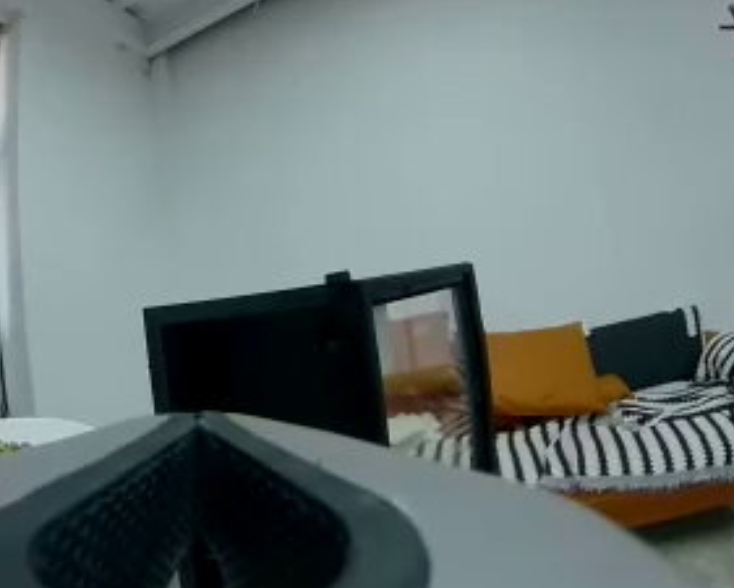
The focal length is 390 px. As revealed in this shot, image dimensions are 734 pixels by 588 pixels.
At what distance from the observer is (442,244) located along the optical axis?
1.789 meters

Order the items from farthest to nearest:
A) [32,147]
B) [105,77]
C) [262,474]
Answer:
[105,77] > [32,147] > [262,474]

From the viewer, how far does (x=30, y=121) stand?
113.9 centimetres

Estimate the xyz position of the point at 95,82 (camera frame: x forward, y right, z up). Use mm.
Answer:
(1524, -1346, 1112)

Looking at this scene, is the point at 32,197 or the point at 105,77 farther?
the point at 105,77

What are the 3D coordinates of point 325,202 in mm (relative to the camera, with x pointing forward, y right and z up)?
(1877, -184, 430)

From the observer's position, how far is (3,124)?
1.093 m

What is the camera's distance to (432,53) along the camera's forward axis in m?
1.718

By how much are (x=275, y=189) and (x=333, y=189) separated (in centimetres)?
30.1

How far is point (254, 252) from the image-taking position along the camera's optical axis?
196.9 cm

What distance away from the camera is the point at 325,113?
1.843 meters

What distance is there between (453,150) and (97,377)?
6.121 ft

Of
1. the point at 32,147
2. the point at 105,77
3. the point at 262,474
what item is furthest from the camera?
the point at 105,77

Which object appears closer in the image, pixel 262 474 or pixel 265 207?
pixel 262 474

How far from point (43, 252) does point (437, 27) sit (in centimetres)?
205.3

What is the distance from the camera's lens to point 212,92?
1957mm

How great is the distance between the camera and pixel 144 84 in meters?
1.937

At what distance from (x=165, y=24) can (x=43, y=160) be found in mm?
1319

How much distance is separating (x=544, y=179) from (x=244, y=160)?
1419mm

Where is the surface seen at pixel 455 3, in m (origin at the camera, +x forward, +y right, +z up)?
(1.670, 0.522, 1.304)

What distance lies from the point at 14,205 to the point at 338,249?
4.783 feet

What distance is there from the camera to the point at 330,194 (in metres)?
1.866

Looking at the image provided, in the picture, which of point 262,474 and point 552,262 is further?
point 552,262
